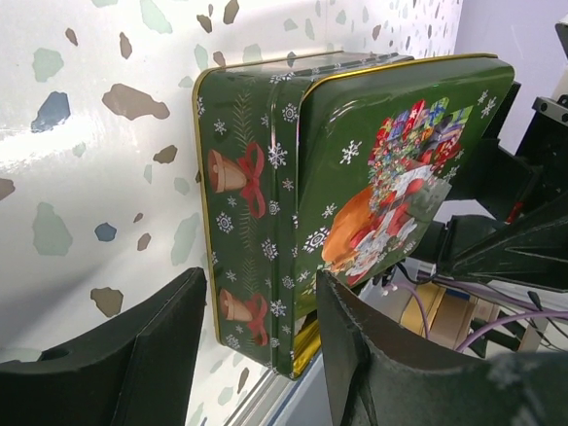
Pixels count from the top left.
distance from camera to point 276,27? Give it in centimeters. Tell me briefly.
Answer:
Point 276,27 sits about 21.2 centimetres away.
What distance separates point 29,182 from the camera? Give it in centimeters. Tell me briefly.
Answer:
I'd say 12.0 centimetres.
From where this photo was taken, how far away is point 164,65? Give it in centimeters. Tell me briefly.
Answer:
15.4 centimetres or so.
